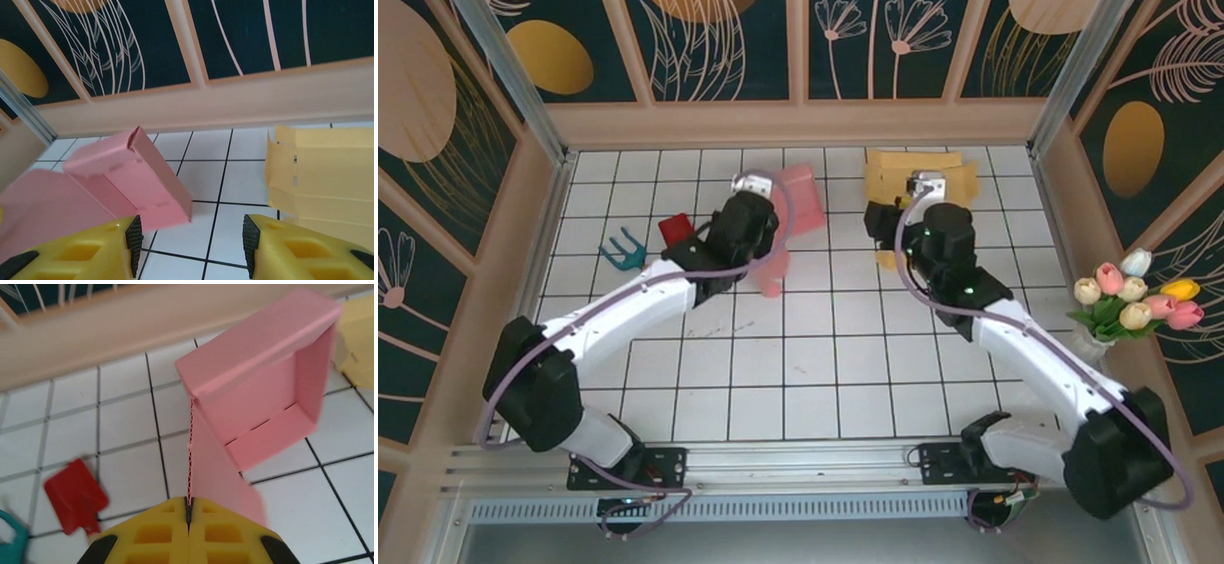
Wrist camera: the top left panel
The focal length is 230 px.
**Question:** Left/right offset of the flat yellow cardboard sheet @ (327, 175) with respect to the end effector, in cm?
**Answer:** Right 22.8 cm.

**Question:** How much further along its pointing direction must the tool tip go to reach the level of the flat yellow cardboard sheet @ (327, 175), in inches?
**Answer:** Approx. 9.6 in.

